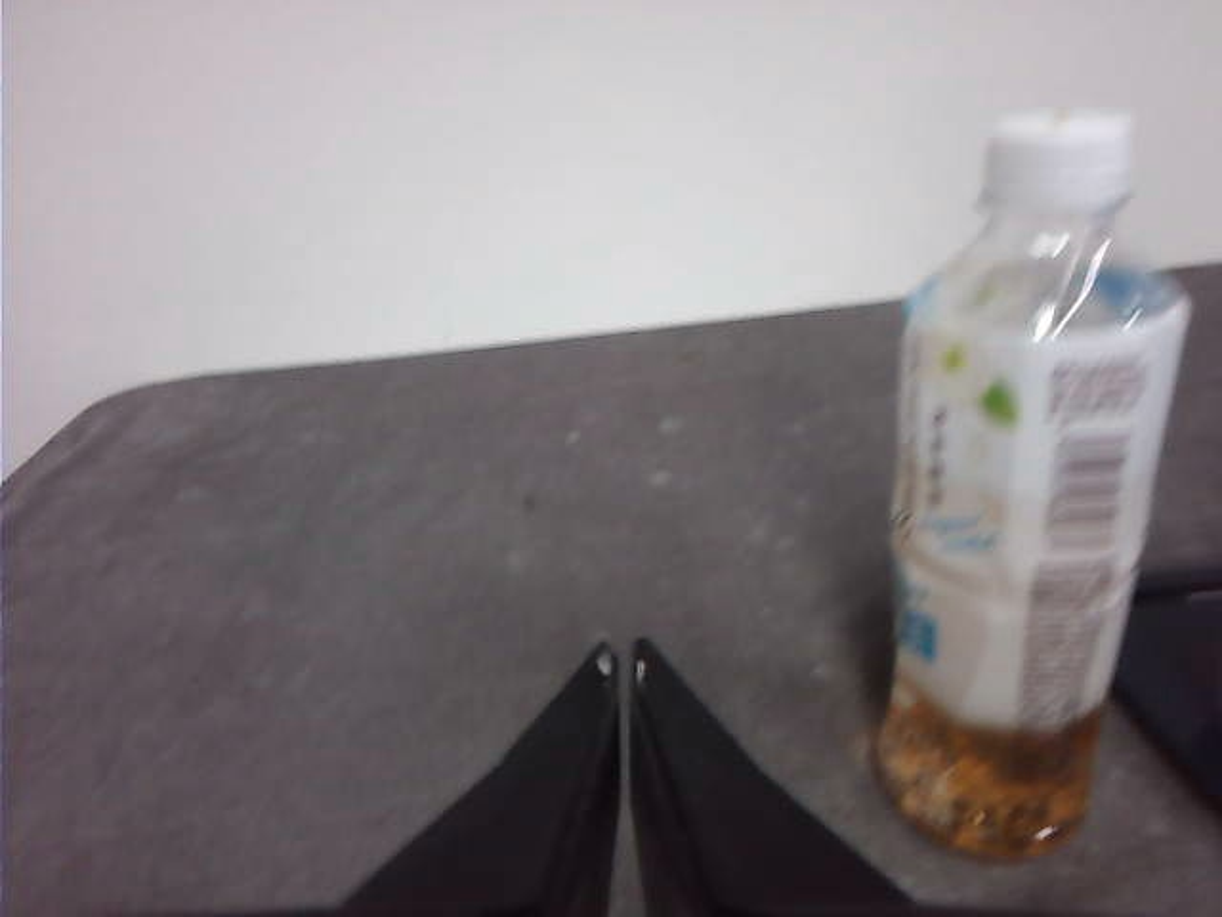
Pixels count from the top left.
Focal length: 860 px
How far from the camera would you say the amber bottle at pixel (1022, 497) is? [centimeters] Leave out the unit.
21.1
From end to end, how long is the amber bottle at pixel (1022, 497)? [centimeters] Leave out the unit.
20.8
